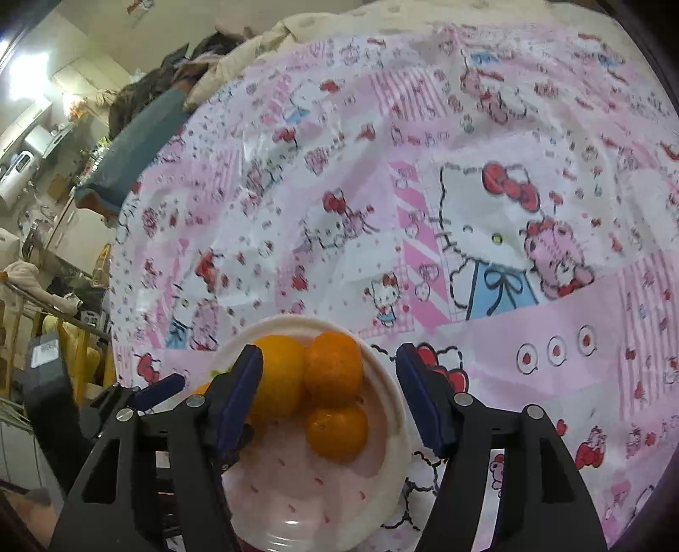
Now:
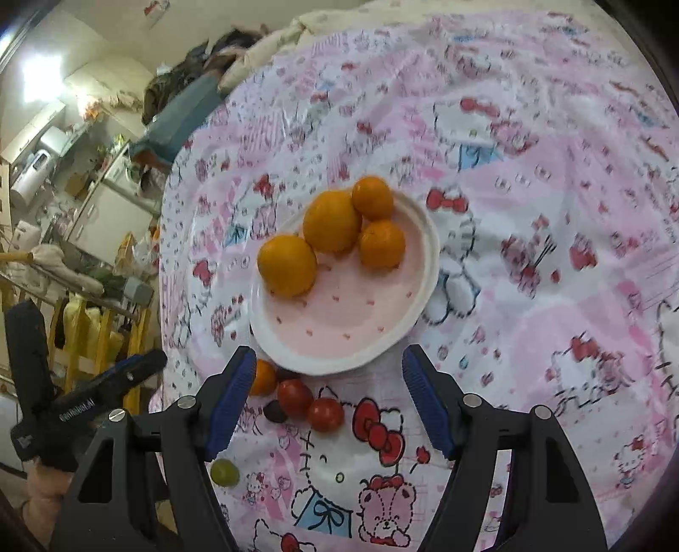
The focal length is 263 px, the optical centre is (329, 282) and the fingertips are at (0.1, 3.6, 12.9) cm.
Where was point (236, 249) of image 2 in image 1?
[177, 356]
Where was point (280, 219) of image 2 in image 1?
[221, 333]
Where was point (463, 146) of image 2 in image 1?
[481, 265]
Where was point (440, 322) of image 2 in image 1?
[393, 526]
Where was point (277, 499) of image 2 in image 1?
out of view
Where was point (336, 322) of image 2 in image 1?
[281, 488]
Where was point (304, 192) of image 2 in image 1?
[248, 301]
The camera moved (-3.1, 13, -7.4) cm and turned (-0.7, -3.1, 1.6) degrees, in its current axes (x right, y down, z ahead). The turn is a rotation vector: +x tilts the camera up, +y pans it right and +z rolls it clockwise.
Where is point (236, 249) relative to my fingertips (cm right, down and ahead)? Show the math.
Same point in image 1: (177, 356)
Lens distortion: too large to triangulate
Estimated depth: about 34.0 cm
Right of the camera: about -12.6 cm
Down from the camera: about -4.5 cm
Offset = (right, down, depth) - fingertips = (-12.6, -4.5, 34.0) - (0.1, 3.6, 12.9) = (-12.7, -8.1, 21.1) cm
Would closing now pinch that exact spot? no
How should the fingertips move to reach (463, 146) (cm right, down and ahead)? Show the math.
Same point in image 1: (481, 265)
Lens distortion: too large to triangulate
Estimated depth: about 22.8 cm
Right of the camera: about 14.5 cm
Down from the camera: about -14.7 cm
Offset = (right, down, depth) - fingertips = (14.5, -14.7, 22.8) - (0.1, 3.6, 12.9) = (14.4, -18.3, 9.9) cm
Would closing now pinch that exact spot? no
